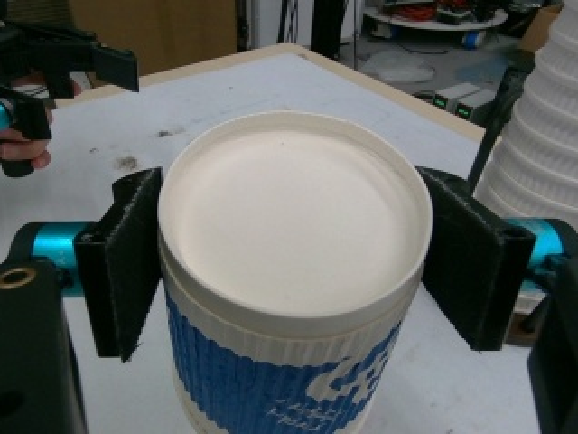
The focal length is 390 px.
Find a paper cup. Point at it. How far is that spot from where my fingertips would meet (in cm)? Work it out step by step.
Where the fingertips would meet: pixel (286, 239), depth ≈ 11.2 cm
Paper cup: pixel (295, 214), depth ≈ 8.5 cm
Ahead = object depth - fingertip depth = 8.5 - 11.2 = -2.7 cm
Right of the fingertips ≈ 0.0 cm
Down from the fingertips ≈ -0.7 cm
Straight-line distance = √(ahead² + right² + down²) = √((-2.7)² + 0.0² + (-0.7)²) = 2.8 cm
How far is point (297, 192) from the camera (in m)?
0.088
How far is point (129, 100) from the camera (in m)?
0.524
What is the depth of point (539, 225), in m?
0.079
